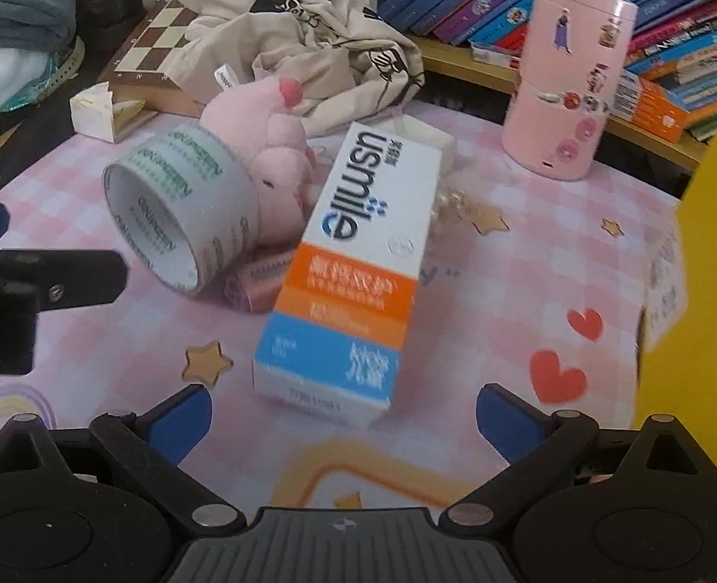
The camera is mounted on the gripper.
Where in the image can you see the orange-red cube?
I can't find the orange-red cube in this picture.
What's the range from the camera to the usmile box?
179 mm
